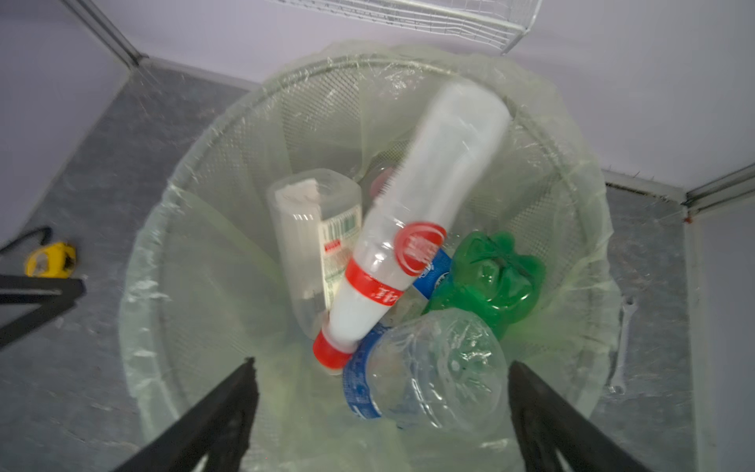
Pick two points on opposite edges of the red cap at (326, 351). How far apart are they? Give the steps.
True size ≈ 2.8 cm
Edge pixels: (314, 342), (345, 364)
Size in pixels = √((345 − 314)² + (364 − 342)²) = 38 px
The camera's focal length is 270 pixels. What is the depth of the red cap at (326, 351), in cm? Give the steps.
Depth = focal length × true size / size in pixels = 270 × 2.8 / 38 = 19.9 cm
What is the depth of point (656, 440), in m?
0.360
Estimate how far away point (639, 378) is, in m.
0.383
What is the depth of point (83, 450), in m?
0.365
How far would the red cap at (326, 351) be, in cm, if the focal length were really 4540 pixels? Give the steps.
Depth = focal length × true size / size in pixels = 4540 × 2.8 / 38 = 334.5 cm
